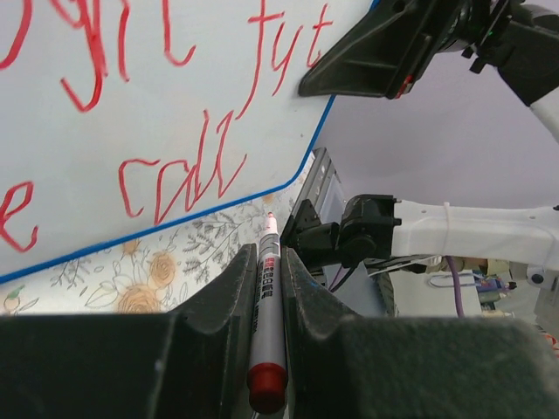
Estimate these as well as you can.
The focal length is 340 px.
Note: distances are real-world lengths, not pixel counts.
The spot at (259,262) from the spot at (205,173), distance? approx. 11.0 cm
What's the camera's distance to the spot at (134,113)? approx. 16.5 cm
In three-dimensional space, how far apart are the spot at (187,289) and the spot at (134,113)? approx. 19.1 cm
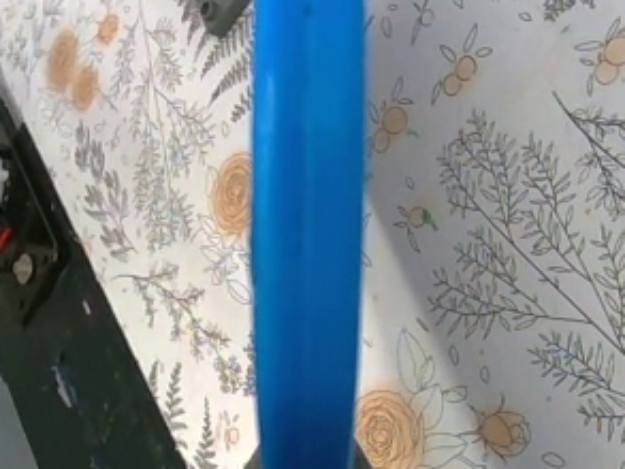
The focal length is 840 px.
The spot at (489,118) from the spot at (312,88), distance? approx. 25.8 cm
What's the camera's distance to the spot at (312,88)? approx. 6.5 cm
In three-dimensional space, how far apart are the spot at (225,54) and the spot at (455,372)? approx. 21.3 cm
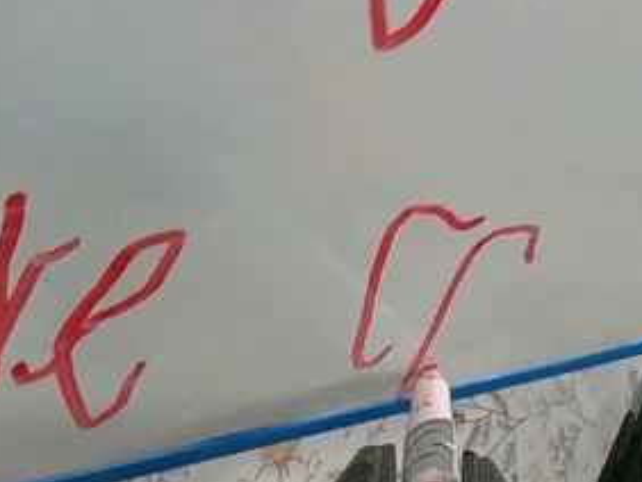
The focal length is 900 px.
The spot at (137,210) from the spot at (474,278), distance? approx. 8.2 cm
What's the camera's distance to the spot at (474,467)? approx. 12.6 cm
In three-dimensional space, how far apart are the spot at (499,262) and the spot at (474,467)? approx. 7.3 cm
